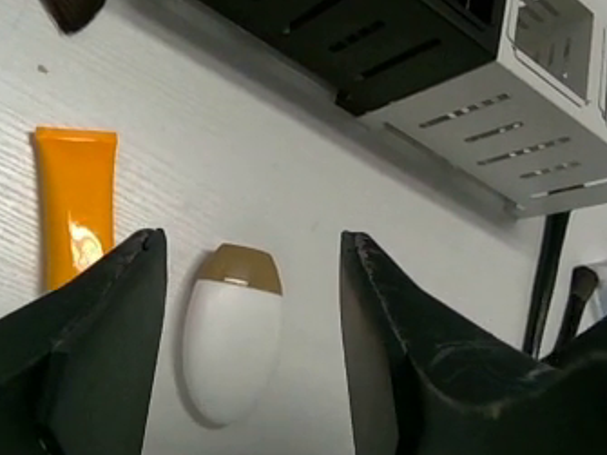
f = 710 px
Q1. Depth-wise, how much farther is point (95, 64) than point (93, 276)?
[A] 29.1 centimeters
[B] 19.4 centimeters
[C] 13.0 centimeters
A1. A

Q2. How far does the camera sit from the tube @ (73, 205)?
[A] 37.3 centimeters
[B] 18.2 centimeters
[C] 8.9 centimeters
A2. A

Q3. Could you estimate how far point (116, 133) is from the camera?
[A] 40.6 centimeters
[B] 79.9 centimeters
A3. A

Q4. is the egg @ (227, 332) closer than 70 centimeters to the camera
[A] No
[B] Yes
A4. B

